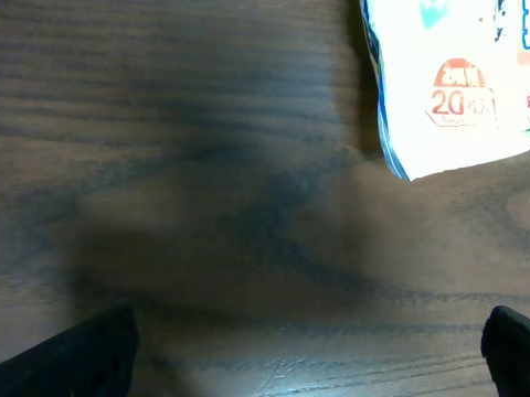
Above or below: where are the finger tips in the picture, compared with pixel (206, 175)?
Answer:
Below.
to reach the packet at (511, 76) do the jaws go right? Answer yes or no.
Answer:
Yes.
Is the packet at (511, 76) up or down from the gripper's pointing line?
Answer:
Up.
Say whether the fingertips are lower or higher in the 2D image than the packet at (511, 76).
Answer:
Lower.
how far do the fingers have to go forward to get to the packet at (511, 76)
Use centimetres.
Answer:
9.0 cm.
